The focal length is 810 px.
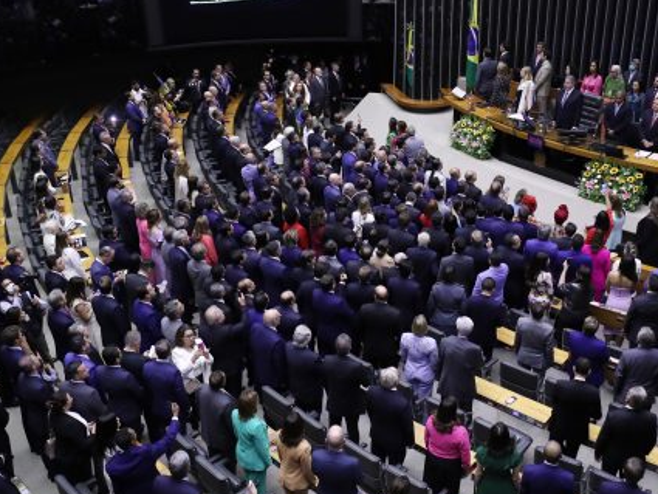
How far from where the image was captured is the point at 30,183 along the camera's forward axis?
1211cm

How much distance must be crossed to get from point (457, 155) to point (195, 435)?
8.55m

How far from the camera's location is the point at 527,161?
13769 mm

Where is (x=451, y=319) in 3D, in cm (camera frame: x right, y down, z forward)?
(119, 71, 788)

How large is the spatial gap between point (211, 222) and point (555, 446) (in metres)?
5.55

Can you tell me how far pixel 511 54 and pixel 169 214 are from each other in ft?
28.0

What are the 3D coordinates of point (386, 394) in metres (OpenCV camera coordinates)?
(0.45, 1.15, 6.35)

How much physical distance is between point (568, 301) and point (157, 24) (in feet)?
43.6

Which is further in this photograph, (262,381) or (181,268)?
(181,268)

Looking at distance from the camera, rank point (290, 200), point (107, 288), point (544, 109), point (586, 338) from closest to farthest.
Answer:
1. point (586, 338)
2. point (107, 288)
3. point (290, 200)
4. point (544, 109)

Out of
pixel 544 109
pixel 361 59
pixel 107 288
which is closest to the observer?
pixel 107 288

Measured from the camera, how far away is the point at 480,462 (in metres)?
5.88

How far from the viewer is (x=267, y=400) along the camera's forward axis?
23.7ft

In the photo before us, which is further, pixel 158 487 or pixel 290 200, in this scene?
pixel 290 200

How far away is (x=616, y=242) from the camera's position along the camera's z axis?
32.2 feet

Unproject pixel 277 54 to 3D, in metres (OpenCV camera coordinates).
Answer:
(-1.27, -4.83, 20.52)

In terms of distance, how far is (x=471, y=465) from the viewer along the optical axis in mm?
6066

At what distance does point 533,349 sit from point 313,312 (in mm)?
2162

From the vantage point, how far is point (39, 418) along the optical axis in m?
7.02

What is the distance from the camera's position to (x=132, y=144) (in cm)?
1477

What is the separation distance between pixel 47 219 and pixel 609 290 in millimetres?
6433

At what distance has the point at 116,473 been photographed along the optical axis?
587 centimetres

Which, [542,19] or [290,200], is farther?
[542,19]
